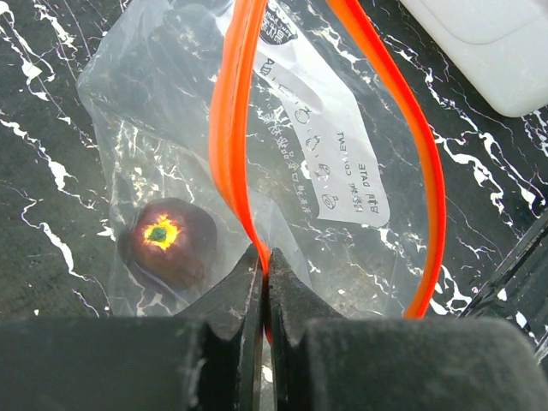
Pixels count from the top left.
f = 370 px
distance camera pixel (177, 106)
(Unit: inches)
14

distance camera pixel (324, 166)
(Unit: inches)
15

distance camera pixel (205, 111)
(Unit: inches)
14

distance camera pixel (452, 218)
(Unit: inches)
15

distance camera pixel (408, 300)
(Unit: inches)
14

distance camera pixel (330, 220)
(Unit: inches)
14

